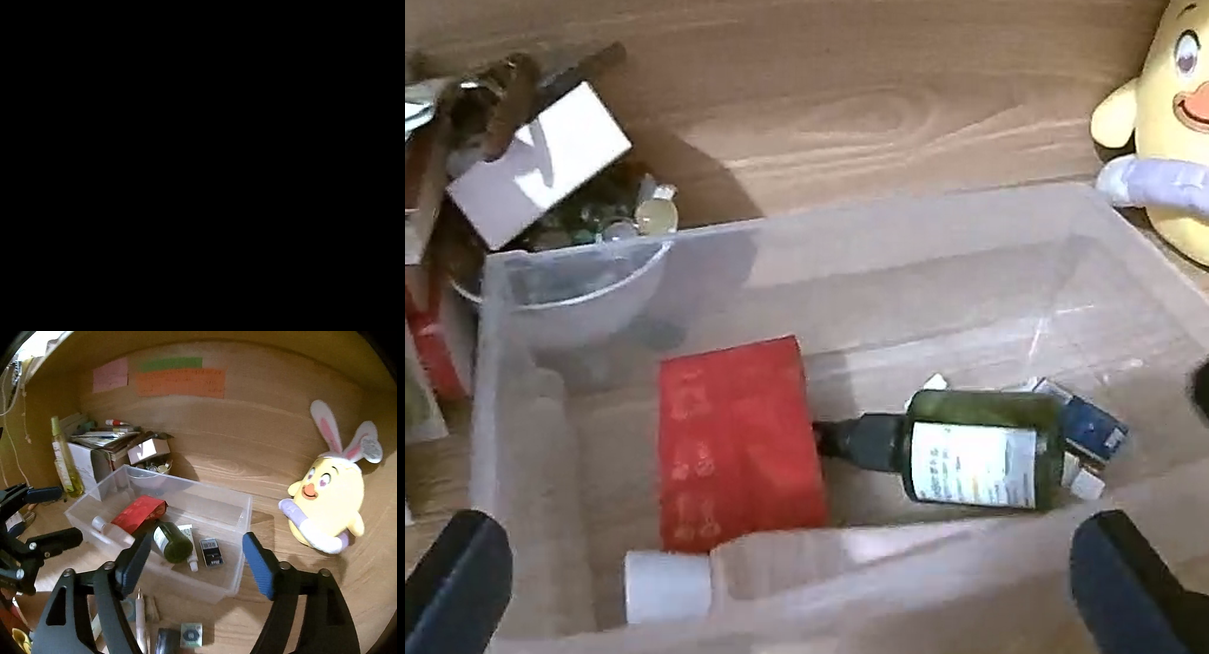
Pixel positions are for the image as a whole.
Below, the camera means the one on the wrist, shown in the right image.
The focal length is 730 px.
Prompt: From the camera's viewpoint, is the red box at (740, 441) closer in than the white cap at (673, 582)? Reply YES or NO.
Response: NO

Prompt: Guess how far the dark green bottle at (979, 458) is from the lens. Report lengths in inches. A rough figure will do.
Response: About 9 inches.

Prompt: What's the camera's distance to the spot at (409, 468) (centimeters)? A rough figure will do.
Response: 27 centimeters or so.

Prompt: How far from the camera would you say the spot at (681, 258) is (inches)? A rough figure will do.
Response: Roughly 11 inches from the viewpoint.

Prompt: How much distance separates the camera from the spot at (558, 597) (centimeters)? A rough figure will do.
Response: Depth: 21 centimeters.

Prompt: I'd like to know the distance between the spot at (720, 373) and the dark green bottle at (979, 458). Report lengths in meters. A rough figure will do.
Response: Straight line: 0.10 meters.

